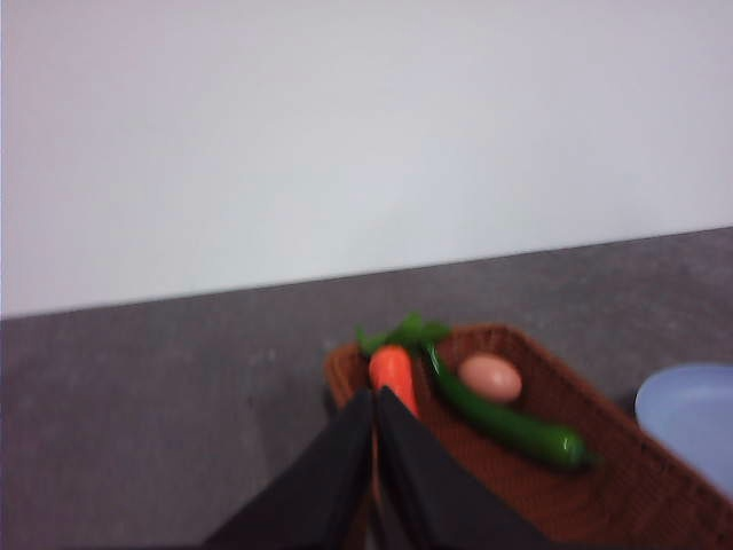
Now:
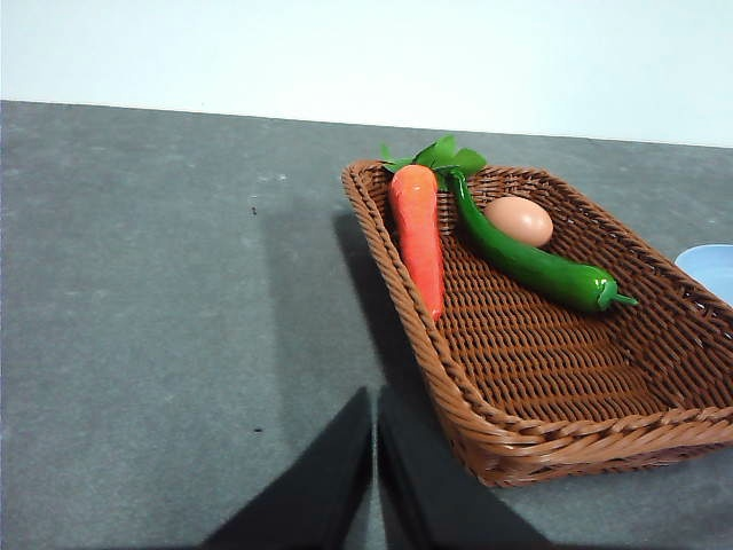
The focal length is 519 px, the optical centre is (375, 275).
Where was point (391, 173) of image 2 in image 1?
[367, 356]
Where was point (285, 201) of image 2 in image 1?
[277, 383]
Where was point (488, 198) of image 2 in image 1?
[459, 359]
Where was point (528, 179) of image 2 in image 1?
[492, 334]
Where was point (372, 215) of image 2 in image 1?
hidden
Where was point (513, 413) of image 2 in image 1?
out of view
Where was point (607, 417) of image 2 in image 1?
out of view
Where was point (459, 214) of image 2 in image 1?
[434, 382]
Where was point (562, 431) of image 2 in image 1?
out of view
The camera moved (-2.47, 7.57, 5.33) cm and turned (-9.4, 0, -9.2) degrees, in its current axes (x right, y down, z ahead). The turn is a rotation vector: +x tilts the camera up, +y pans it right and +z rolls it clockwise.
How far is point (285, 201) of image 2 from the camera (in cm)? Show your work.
In image 1: (277, 383)
Lens distortion: small
Without the rotation = (277, 383) rotated by (9.4, 0, 9.2) degrees = (270, 280)
Disparity in y = 280 - 201 = 79 px
Pixels from centre = 280 - 275 = 5 px
Depth = (focal length * move down - pixels from centre * move ahead) / disparity = (519 * 7.57 - 5 * 5.33) / 79 = (3928.83 - 26.65) / 79 = 3902.18 / 79 = 49.4 cm
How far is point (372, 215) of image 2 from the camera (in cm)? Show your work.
In image 1: hidden, so can't triangulate
Estimated depth: about 34.2 cm
